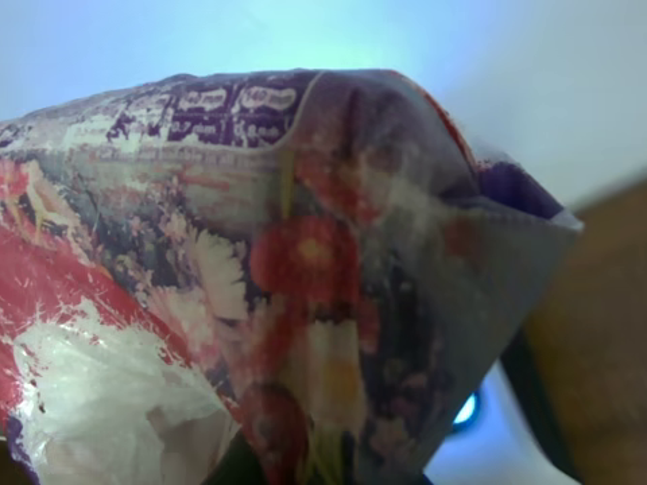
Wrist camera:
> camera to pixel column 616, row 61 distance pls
About 179 mm
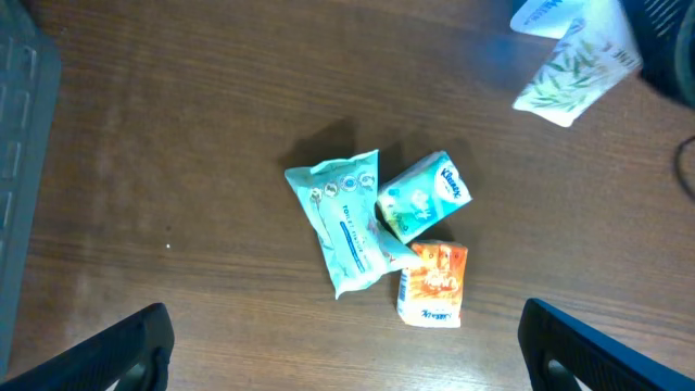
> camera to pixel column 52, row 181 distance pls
About 298 mm
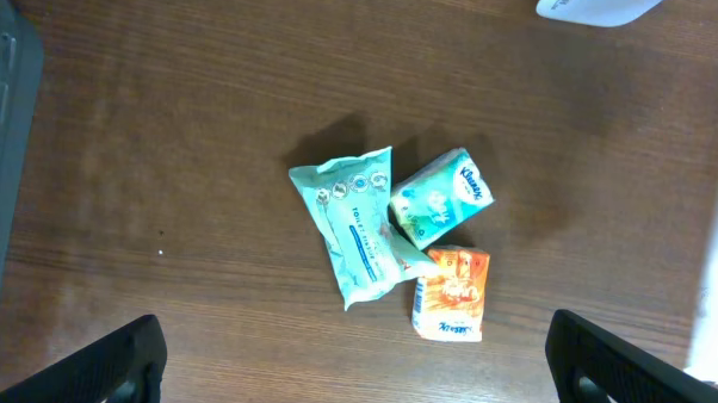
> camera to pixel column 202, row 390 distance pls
About 321 mm
